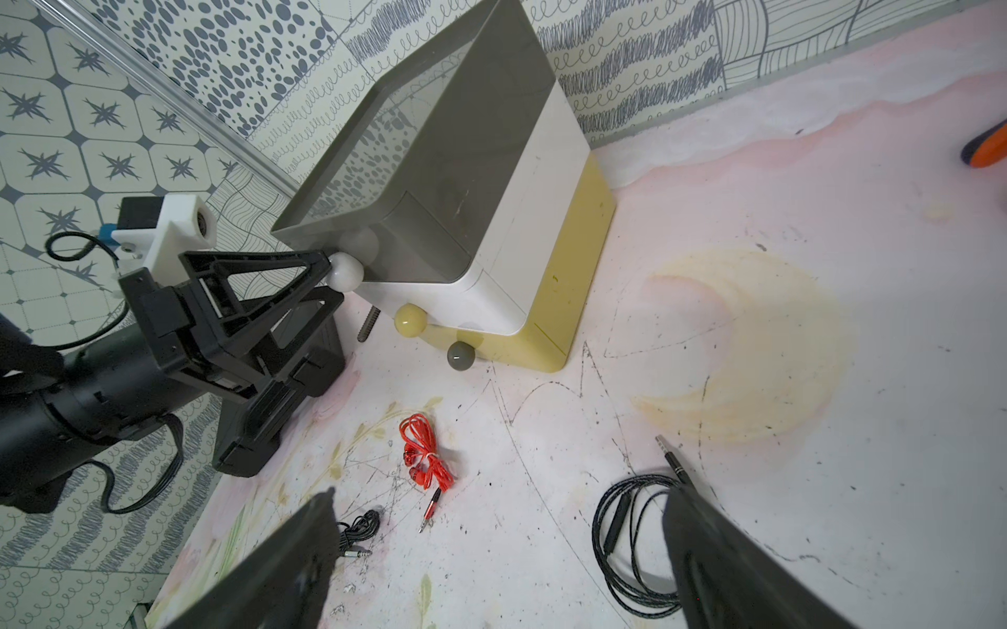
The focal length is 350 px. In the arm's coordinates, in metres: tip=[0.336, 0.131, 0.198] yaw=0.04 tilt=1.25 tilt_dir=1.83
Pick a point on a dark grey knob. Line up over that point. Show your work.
Dark grey knob: at (459, 352)
Going straight down, the gripper lands at: (669, 580)
Gap right in the picture ≈ -0.137 m
Gap up in the picture ≈ 0.178 m
Picture right, in the arm's axes = (cos(yaw), sin(yaw)) = (cos(0.04), sin(0.04)) = (0.999, 0.040)
Picture up, in the arm's axes = (-sin(yaw), cos(yaw)) = (-0.040, 0.999)
Move = gap right × picture right + gap up × picture up = -0.137 × (0.999, 0.040) + 0.178 × (-0.040, 0.999) = (-0.144, 0.172) m
Target = tip + move = (0.336, 0.131) + (-0.144, 0.172) = (0.192, 0.303) m
Distance to move = √((-0.144)² + 0.172²) = 0.224 m
Lined up to begin with (within 0.02 m)? 0.224 ≥ 0.02, so no
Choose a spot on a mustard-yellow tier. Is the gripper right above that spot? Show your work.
Mustard-yellow tier: at (536, 348)
Going straight down, the gripper lands at: (669, 580)
Gap right in the picture ≈ -0.052 m
Gap up in the picture ≈ 0.149 m
Picture right, in the arm's axes = (cos(yaw), sin(yaw)) = (cos(0.04), sin(0.04)) = (0.999, 0.040)
Picture up, in the arm's axes = (-sin(yaw), cos(yaw)) = (-0.040, 0.999)
Move = gap right × picture right + gap up × picture up = -0.052 × (0.999, 0.040) + 0.149 × (-0.040, 0.999) = (-0.058, 0.147) m
Target = tip + move = (0.336, 0.131) + (-0.058, 0.147) = (0.278, 0.278) m
Distance to move = √((-0.058)² + 0.147²) = 0.158 m
Lined up (within 0.02 m)? 0.158 ≥ 0.02, so no
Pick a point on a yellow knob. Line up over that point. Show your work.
Yellow knob: at (410, 317)
Going straight down, the gripper lands at: (669, 580)
Gap right in the picture ≈ -0.140 m
Gap up in the picture ≈ 0.174 m
Picture right, in the arm's axes = (cos(yaw), sin(yaw)) = (cos(0.04), sin(0.04)) = (0.999, 0.040)
Picture up, in the arm's axes = (-sin(yaw), cos(yaw)) = (-0.040, 0.999)
Move = gap right × picture right + gap up × picture up = -0.140 × (0.999, 0.040) + 0.174 × (-0.040, 0.999) = (-0.147, 0.168) m
Target = tip + move = (0.336, 0.131) + (-0.147, 0.168) = (0.189, 0.299) m
Distance to move = √((-0.147)² + 0.168²) = 0.223 m
Lined up to begin with (within 0.02 m)? 0.223 ≥ 0.02, so no
